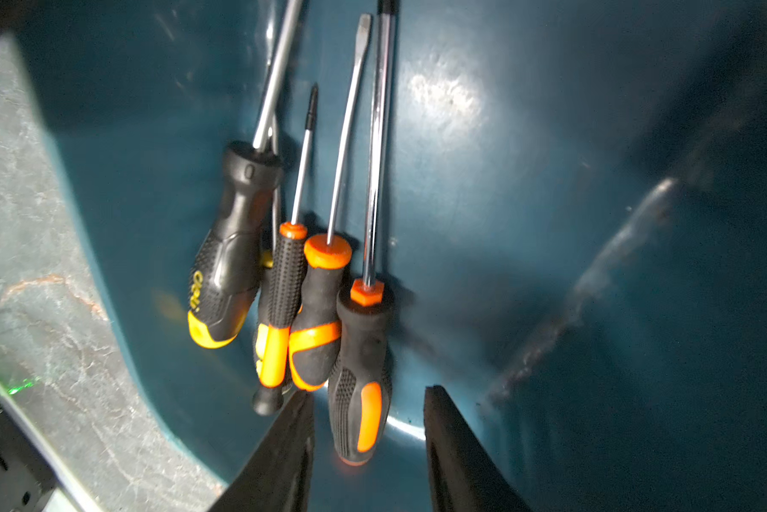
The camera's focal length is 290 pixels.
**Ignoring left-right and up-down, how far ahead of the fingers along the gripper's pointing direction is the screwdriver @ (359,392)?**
2.3 cm

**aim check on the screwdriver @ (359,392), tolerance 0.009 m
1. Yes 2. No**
2.

